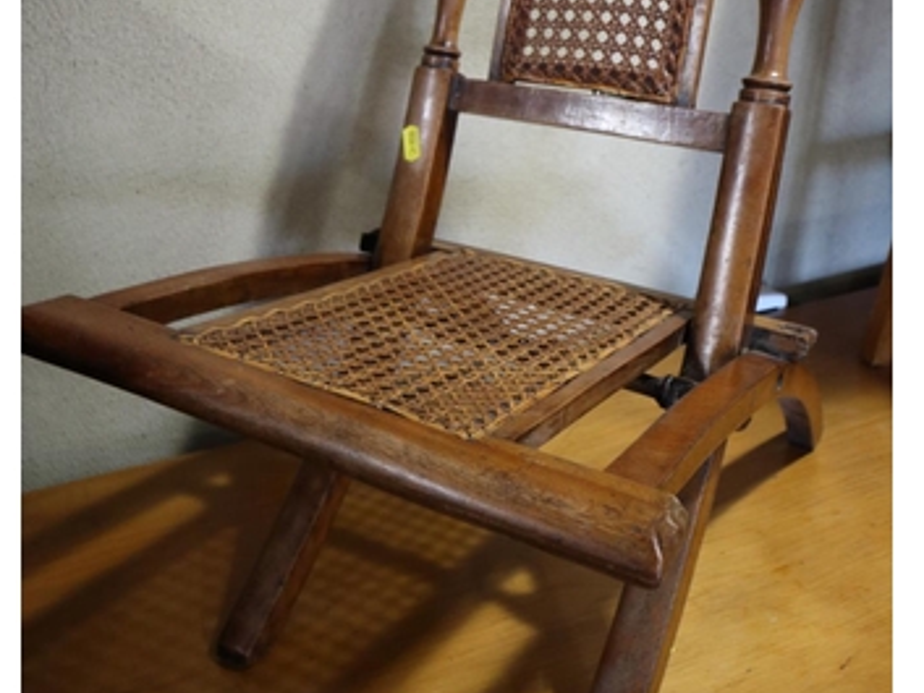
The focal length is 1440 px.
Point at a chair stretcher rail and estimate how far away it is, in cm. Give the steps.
Pixel: (375, 443)
Edges: (24, 317), (674, 547)
Size in the image = sqrt((674 - 24)^2 + (547 - 317)^2) = 689 px
Real size ≈ 36.2 cm
Distance = focal length * real size / size in the image = 1440 * 36.2 / 689 = 75.7 cm
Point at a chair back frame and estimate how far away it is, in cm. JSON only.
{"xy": [603, 69], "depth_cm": 110.9}
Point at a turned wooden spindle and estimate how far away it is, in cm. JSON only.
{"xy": [773, 30], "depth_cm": 103.2}
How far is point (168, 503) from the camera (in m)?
1.15
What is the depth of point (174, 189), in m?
1.20
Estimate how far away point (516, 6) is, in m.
1.15
